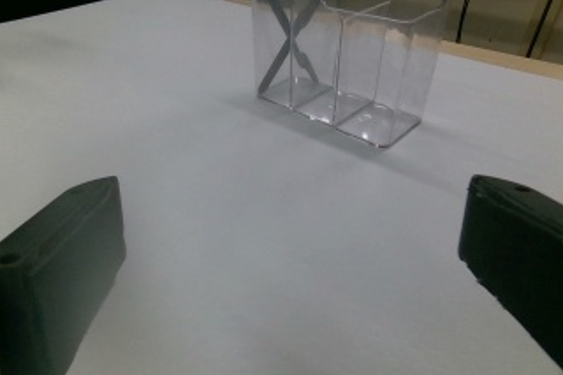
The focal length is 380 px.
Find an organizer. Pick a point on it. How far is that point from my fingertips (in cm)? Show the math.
Where the fingertips would meet: pixel (288, 190), depth ≈ 11.2 cm
Organizer: pixel (347, 41), depth ≈ 23.7 cm
Forward = object depth - fingertip depth = 23.7 - 11.2 = 12.5 cm
Right of the fingertips ≈ 4.7 cm
Down from the fingertips ≈ -8.5 cm
Total distance = √(forward² + right² + down²) = √(12.5² + 4.7² + (-8.5)²) = 15.8 cm
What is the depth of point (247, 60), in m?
0.398
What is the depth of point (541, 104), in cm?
30.0
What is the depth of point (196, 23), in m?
0.510
